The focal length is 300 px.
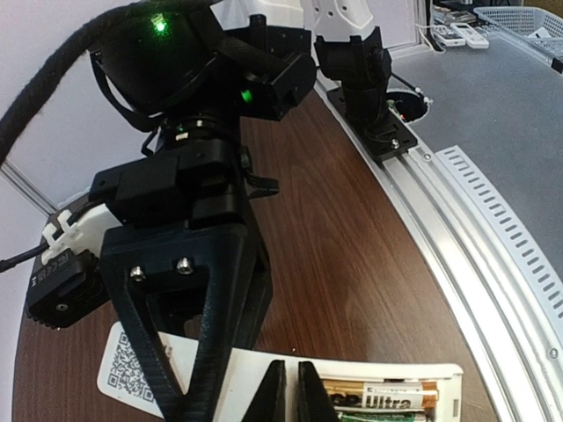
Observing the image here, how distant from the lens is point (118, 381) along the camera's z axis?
0.10 meters

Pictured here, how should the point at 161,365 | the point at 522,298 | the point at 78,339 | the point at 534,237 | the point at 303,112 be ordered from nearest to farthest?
the point at 161,365 < the point at 522,298 < the point at 534,237 < the point at 78,339 < the point at 303,112

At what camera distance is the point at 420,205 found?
1.050 feet

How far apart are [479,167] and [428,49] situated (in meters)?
0.36

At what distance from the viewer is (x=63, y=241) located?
0.415ft

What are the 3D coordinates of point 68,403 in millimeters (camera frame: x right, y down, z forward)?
(-312, 260, 282)

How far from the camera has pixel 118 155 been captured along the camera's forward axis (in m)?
0.61

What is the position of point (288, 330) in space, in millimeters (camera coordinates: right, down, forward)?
(0, 110, 282)

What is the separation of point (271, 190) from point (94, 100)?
55.8 centimetres

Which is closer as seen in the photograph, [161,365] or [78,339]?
[161,365]

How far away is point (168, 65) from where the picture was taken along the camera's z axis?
129mm

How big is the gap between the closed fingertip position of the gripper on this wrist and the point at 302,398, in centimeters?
2.4

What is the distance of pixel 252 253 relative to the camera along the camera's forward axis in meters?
0.11

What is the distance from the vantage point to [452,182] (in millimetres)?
322

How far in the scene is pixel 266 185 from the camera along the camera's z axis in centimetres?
17.3

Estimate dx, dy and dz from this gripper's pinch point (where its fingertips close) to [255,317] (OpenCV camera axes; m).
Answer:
(-0.017, -0.007, 0.042)

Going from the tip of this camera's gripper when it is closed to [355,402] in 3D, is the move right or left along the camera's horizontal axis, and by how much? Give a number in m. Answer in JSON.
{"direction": "right", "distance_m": 0.022}

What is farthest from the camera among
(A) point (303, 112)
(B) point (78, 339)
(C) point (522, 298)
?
(A) point (303, 112)

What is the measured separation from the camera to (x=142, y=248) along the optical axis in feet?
0.35

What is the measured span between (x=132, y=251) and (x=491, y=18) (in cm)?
101.9

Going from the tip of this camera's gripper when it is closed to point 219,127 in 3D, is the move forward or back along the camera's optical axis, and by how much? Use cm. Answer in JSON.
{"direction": "forward", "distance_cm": 6.8}

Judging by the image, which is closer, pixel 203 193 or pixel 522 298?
pixel 203 193

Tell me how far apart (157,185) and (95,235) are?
0.214 feet

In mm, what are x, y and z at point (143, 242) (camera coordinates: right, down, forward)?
(-58, 9, 109)

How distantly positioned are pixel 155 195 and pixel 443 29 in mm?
732

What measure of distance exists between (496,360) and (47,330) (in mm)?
630
